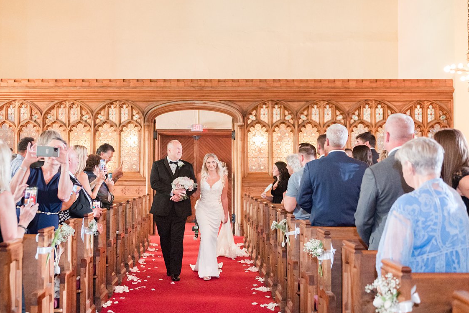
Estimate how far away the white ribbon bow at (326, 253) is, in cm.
357.2
